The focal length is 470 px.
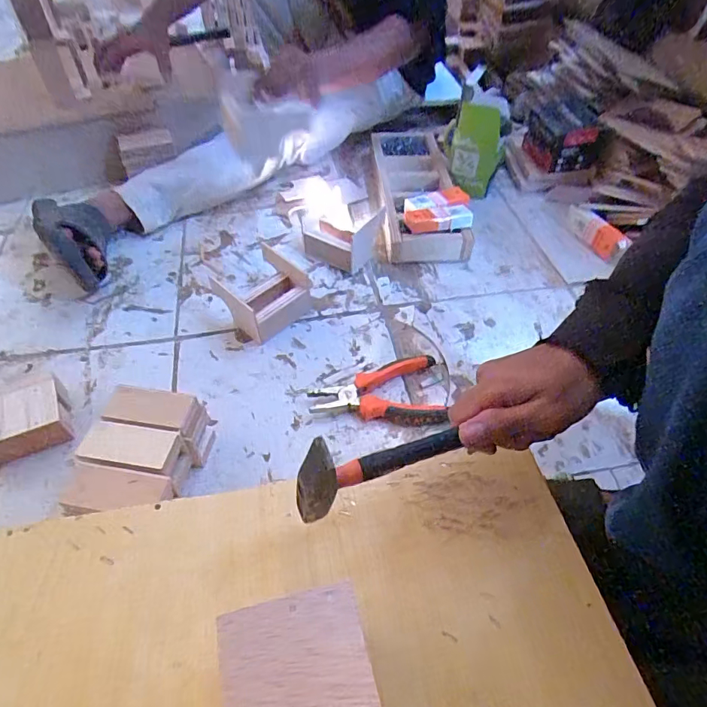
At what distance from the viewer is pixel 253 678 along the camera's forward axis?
0.225m

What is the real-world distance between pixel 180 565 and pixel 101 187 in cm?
81.0

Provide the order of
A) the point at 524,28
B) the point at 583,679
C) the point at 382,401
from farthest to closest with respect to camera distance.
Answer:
the point at 524,28
the point at 382,401
the point at 583,679

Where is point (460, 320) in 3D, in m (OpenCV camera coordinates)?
(0.157, -0.048, 0.688)

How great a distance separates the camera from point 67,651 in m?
0.313

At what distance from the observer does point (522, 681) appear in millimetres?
304

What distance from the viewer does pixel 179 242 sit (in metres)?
0.790

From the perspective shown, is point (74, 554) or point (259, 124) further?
point (259, 124)

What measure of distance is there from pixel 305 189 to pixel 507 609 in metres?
0.766

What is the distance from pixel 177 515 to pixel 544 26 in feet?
4.332

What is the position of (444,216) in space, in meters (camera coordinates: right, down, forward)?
(0.144, -0.215, 0.741)

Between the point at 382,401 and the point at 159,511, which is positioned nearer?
the point at 159,511

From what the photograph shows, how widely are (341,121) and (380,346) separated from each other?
49.8 cm

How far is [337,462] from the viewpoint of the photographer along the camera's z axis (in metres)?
0.549

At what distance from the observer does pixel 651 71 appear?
34.19 inches

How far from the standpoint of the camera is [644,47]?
0.880m

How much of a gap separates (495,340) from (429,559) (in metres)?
0.385

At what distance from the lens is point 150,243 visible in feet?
2.608

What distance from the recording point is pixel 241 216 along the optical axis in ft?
2.765

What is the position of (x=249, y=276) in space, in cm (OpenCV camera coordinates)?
(-16.3, -12.1, 73.7)

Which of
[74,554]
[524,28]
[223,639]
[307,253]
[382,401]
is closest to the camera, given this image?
[223,639]

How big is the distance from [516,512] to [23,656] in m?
0.359

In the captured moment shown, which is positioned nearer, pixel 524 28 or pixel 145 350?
pixel 145 350
